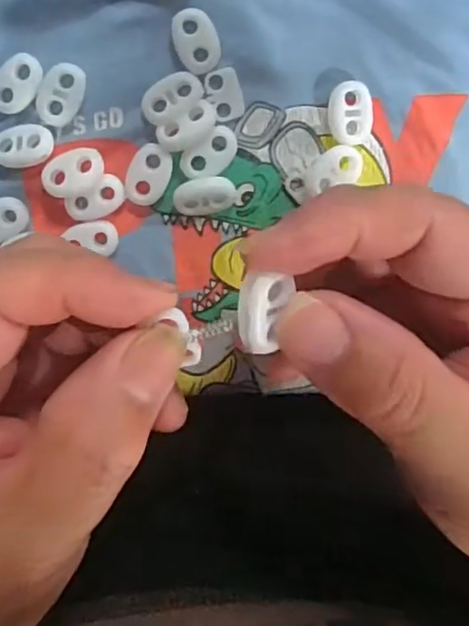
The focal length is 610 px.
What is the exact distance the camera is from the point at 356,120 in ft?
0.691

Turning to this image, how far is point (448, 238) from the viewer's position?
0.137 m

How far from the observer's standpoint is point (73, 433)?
0.131 m

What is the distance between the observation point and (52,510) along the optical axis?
0.442 ft

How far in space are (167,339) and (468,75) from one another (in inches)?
5.94

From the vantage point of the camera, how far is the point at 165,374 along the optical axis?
0.144 meters

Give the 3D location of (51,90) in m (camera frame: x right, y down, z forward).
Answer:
(-0.064, -0.077, 0.196)

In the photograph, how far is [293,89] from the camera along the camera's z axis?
0.685 ft

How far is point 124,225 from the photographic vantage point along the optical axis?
220 mm

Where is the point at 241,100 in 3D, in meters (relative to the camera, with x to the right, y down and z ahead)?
(0.002, -0.076, 0.208)

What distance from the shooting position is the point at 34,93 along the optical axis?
0.645 ft

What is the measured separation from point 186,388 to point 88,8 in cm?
14.5

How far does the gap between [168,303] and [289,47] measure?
0.116 metres

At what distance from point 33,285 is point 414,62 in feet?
0.517

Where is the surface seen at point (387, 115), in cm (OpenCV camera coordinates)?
(5.5, -7.2, 21.6)

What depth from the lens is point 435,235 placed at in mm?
137
